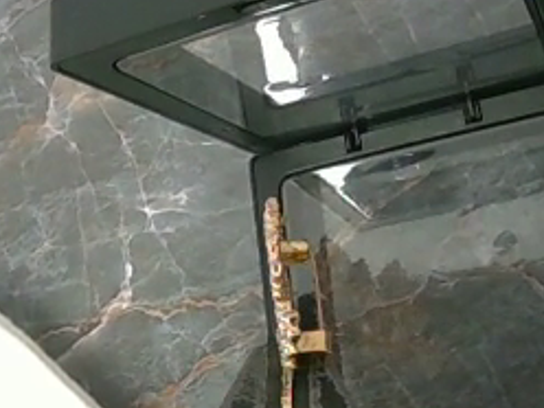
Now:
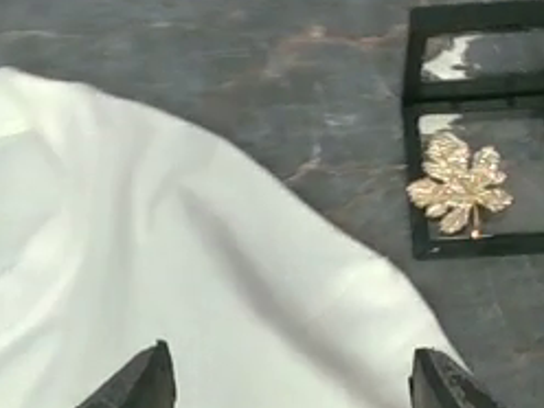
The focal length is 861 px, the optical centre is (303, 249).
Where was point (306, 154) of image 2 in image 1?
[112, 282]
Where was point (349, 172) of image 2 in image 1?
[185, 310]
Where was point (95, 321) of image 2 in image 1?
out of view
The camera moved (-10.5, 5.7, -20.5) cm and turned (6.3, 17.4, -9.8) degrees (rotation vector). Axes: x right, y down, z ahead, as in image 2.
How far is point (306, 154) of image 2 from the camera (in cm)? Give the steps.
In image 1: (112, 282)
Lens distortion: small
Without the rotation = (112, 282) rotated by (-6.3, -17.4, 9.8) degrees = (-207, 326)
Disparity in x = -207 - 306 = -513 px
Pixels from centre = -207 - 303 = -510 px
Depth = (focal length * move right - pixels from centre * move ahead) / disparity = (861 * (-10.5) - (-510) * (-20.5)) / (-513) = (-9040.5 - 10455) / (-513) = -19495.5 / (-513) = 38.0 cm
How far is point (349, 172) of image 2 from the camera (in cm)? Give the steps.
In image 1: (185, 310)
Lens distortion: small
Without the rotation = (185, 310) rotated by (-6.3, -17.4, 9.8) degrees = (-124, 370)
Disparity in x = -124 - 349 = -473 px
Pixels from centre = -124 - 303 = -427 px
Depth = (focal length * move right - pixels from centre * move ahead) / disparity = (861 * (-10.5) - (-427) * (-20.5)) / (-473) = (-9040.5 - 8753.5) / (-473) = -17794 / (-473) = 37.6 cm
